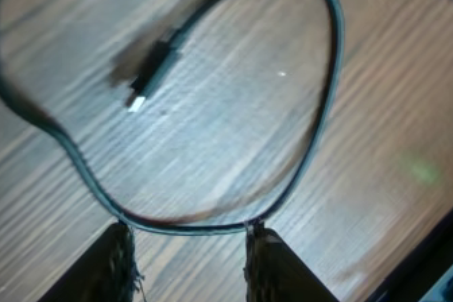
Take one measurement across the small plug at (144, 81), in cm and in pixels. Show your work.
Physical size ≈ 3.2 cm
Endpoints: (128, 107), (171, 43)
Size in pixels = √((171 − 128)² + (107 − 43)²) = 77 px
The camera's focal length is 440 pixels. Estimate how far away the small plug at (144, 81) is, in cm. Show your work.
Distance from the camera = focal length × physical size ÷ size in pixels = 440 × 3.2 ÷ 77 = 18.3 cm
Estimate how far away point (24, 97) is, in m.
0.16
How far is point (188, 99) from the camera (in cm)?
19.3
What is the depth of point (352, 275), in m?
0.32
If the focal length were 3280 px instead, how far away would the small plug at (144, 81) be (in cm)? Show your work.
Distance from the camera = focal length × physical size ÷ size in pixels = 3280 × 3.2 ÷ 77 = 136.3 cm
